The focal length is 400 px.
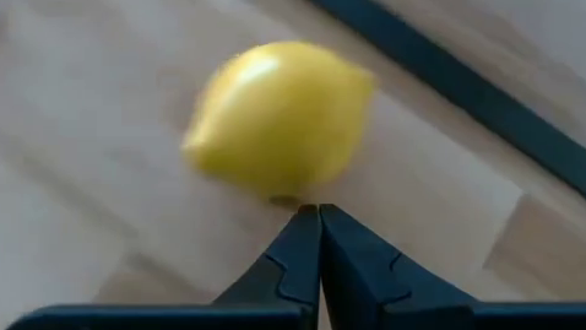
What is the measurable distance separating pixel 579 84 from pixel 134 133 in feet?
0.548

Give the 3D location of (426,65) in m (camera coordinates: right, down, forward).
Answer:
(0.049, -0.037, 0.146)

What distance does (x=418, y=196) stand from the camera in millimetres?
140

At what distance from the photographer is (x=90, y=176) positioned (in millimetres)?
133

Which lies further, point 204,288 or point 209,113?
point 204,288

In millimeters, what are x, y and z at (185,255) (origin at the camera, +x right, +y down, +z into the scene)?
(-35, 30, 131)

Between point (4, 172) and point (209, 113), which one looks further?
point (4, 172)

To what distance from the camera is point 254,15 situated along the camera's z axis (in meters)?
0.146

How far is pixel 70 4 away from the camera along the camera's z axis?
142 millimetres

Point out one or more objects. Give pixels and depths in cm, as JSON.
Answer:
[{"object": "lemon", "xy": [280, 119], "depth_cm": 10.0}]

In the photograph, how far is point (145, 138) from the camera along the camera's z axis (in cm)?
13.6

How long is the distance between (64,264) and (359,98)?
0.352ft

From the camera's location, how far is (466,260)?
13.8 centimetres

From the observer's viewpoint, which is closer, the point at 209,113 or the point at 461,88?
the point at 209,113

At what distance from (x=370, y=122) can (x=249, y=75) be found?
0.058m

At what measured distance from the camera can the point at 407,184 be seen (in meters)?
0.140

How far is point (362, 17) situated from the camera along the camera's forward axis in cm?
14.7

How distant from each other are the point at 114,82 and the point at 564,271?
171 mm
